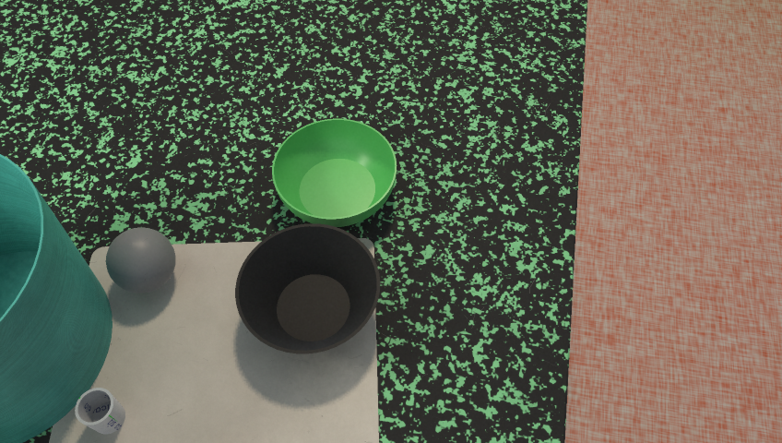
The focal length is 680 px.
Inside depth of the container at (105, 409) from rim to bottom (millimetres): 30
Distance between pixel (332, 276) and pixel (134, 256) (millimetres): 196
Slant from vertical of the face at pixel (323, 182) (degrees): 90
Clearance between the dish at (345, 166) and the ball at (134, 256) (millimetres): 120
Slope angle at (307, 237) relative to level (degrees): 60
